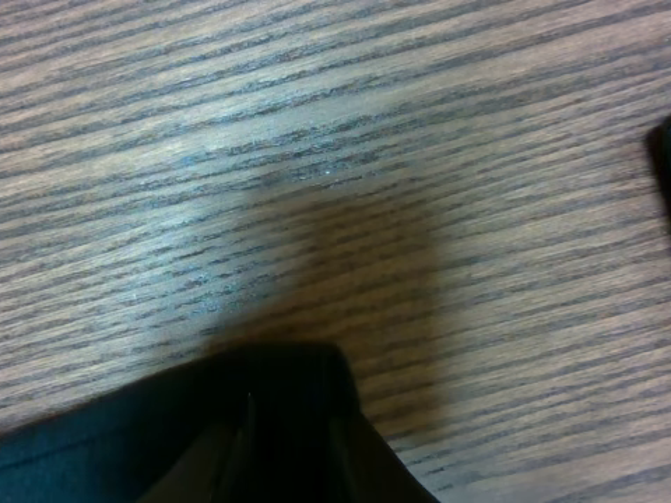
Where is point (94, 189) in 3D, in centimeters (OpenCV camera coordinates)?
(-5.2, -1.3, 9.3)

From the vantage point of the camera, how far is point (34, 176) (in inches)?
3.62

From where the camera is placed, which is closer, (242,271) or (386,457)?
(386,457)

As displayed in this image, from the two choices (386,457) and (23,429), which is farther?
(23,429)

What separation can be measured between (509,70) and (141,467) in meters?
0.116

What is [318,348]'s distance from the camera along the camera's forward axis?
0.321 ft

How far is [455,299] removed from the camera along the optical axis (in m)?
0.100

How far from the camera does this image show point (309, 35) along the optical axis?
0.095 meters

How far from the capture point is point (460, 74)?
0.098 meters

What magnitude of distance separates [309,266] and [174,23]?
0.059 metres

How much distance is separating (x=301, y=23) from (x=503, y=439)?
9.9 centimetres

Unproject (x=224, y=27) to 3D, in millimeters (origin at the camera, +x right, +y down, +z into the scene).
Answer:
(-24, -48, 94)

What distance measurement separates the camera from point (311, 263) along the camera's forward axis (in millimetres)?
97

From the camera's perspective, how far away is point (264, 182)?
0.314ft

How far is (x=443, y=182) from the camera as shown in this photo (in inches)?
3.87

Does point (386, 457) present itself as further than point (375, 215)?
No

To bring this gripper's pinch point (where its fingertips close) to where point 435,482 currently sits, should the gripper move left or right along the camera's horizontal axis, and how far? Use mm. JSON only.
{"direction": "right", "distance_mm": 32}

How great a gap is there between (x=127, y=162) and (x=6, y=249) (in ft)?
0.110

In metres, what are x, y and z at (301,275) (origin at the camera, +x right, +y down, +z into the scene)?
(-0.008, 0.005, 0.097)

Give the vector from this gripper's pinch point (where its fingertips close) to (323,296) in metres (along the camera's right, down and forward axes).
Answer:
(0.007, -0.025, 0.003)

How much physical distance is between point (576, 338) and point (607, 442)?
0.93 inches

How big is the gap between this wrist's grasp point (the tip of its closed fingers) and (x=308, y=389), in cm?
0.7

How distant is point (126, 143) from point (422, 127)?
2.49 inches

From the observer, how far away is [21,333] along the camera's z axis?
0.306 feet
